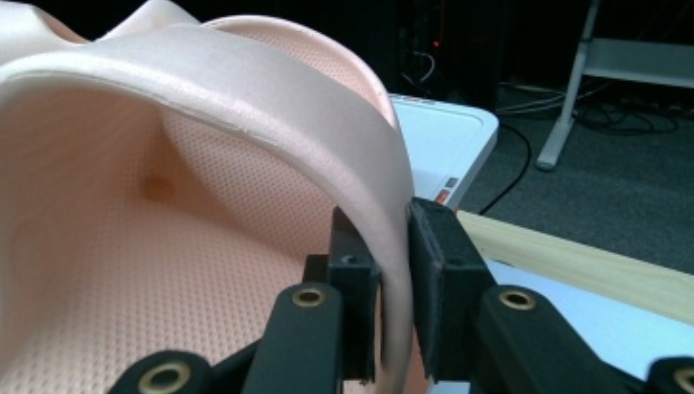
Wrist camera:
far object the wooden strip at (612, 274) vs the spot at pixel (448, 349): wooden strip at (612, 274)
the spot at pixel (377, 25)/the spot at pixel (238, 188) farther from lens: spot at pixel (377, 25)
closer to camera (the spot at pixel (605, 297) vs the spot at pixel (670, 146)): spot at pixel (605, 297)
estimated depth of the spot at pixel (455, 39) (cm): 179.6
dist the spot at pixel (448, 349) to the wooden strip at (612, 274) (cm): 41.2
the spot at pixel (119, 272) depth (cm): 15.6
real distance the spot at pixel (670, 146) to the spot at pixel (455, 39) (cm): 97.5
